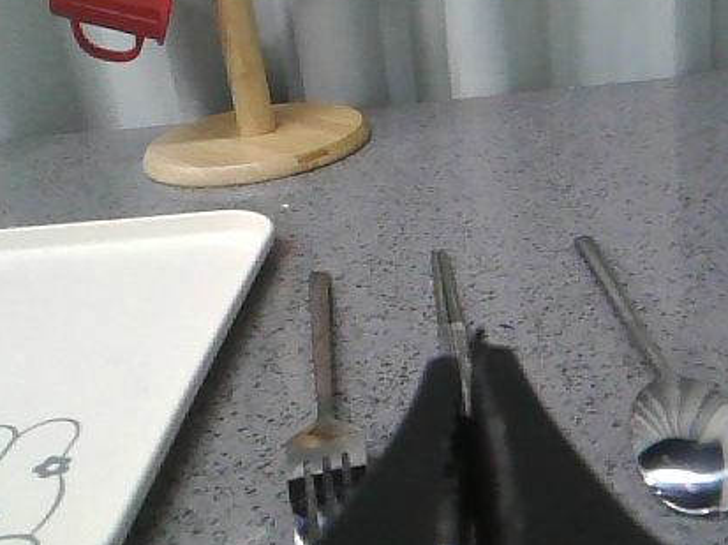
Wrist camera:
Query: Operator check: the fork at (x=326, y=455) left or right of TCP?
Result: left
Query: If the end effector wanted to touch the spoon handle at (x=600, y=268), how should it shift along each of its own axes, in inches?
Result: right: 2.3 / down: 3.9 / forward: 9.6
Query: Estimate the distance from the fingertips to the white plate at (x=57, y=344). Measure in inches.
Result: 11.7
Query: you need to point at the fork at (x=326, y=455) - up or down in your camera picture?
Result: down
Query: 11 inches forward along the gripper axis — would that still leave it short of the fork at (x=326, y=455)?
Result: No
